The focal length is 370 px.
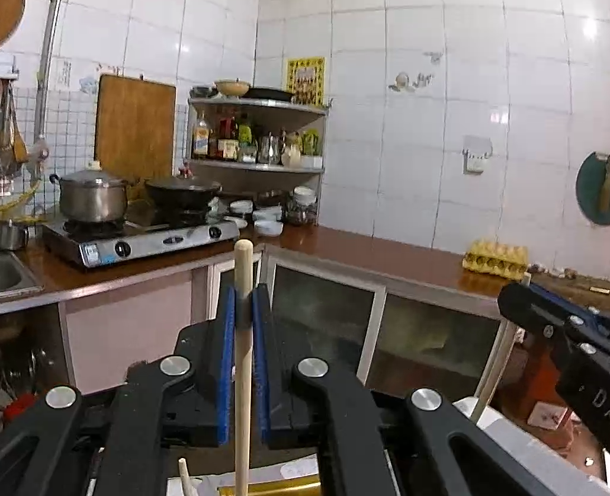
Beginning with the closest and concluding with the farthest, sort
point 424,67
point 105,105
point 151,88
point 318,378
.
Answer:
point 318,378 < point 105,105 < point 151,88 < point 424,67

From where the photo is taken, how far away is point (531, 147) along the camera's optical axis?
1.44 m

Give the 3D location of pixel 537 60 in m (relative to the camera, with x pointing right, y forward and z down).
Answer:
(1.159, 1.318, -0.819)

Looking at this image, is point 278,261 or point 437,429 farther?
point 278,261

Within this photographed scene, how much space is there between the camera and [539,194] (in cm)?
146.1

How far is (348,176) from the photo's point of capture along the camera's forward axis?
1.94 meters

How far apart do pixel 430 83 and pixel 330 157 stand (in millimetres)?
684

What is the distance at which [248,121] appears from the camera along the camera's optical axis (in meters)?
1.90

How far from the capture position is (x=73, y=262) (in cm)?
99.1

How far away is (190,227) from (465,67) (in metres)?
1.48

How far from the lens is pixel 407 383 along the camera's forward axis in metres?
1.39

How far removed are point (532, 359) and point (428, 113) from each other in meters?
1.29

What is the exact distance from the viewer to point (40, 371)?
3.273ft

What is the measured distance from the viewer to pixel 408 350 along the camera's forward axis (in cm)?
136.6

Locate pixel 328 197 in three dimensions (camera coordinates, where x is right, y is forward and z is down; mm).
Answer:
(135, 2022, -276)

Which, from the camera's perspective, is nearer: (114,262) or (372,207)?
(114,262)

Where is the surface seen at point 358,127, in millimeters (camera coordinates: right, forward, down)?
(295, 1861, -626)

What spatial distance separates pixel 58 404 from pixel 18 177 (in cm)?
142.9

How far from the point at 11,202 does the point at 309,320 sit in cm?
129.8

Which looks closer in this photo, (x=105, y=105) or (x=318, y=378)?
(x=318, y=378)

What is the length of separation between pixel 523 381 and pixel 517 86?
1361mm

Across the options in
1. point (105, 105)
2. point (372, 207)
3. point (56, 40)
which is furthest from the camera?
point (372, 207)

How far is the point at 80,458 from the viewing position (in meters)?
0.05
